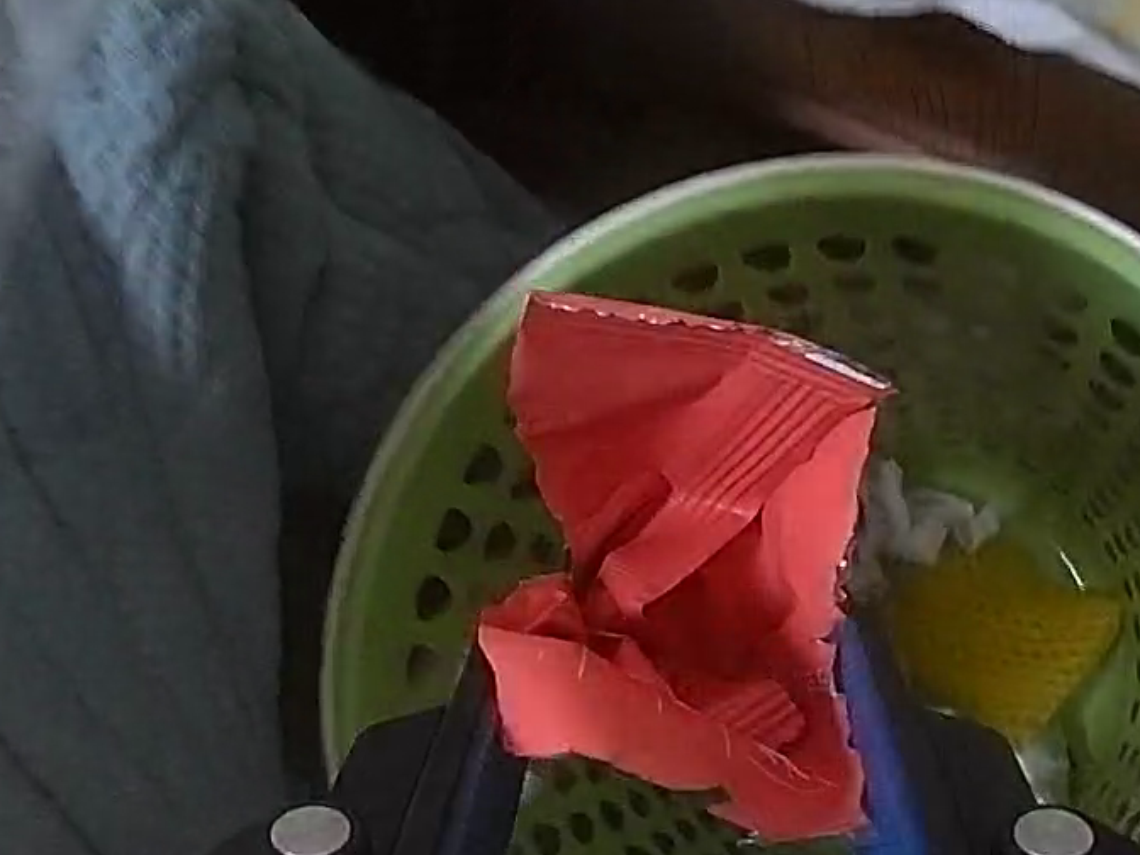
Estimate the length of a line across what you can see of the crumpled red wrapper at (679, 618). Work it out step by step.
Real size ≈ 4.8 cm
Edge pixels: (661, 783), (713, 320)
Size in pixels = √((713 - 661)² + (783 - 320)²) = 466 px
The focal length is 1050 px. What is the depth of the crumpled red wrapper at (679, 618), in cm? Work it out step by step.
Distance = focal length × real size / size in pixels = 1050 × 4.8 / 466 = 10.8 cm
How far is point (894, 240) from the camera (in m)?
0.27
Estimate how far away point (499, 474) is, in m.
0.31
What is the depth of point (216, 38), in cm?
20.3
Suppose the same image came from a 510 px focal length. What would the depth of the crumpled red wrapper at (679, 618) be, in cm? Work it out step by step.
Distance = focal length × real size / size in pixels = 510 × 4.8 / 466 = 5.3 cm
